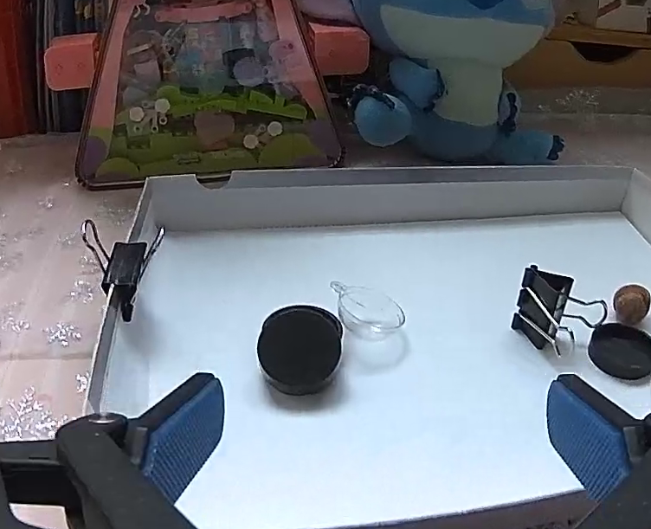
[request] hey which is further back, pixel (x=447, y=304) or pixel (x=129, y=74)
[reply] It's pixel (x=129, y=74).
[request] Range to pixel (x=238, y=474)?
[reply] It's roughly 8.8 inches from the lens.
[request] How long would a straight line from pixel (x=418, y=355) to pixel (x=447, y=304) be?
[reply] Roughly 1.7 inches.
